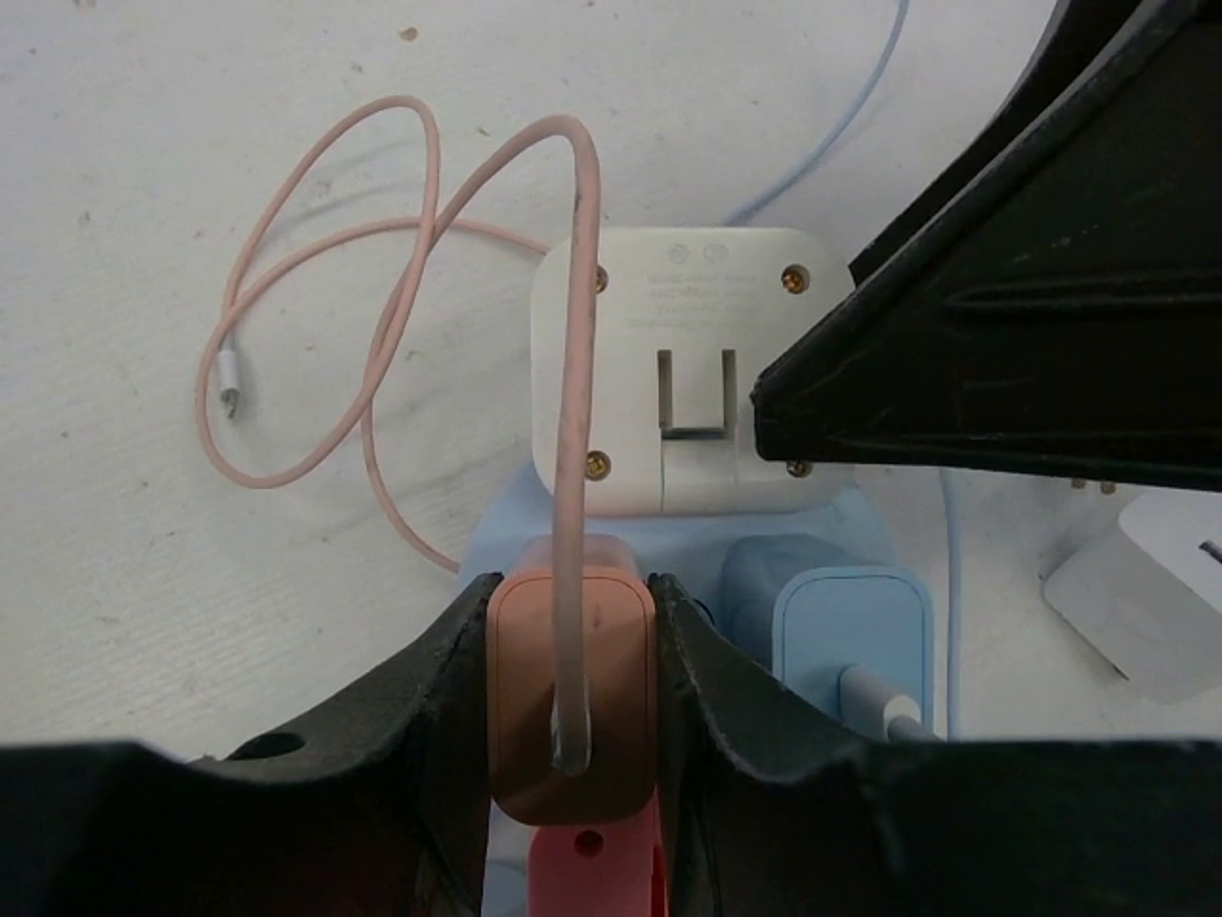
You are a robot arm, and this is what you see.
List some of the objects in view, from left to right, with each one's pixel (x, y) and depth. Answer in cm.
- red plastic part: [606, 870]; 14.1 cm
- white power adapter: [688, 321]; 14.3 cm
- light blue plastic base: [695, 551]; 15.3 cm
- light blue cable: [739, 216]; 28.0 cm
- light blue cable: [949, 488]; 27.0 cm
- white power adapter: [1146, 593]; 22.3 cm

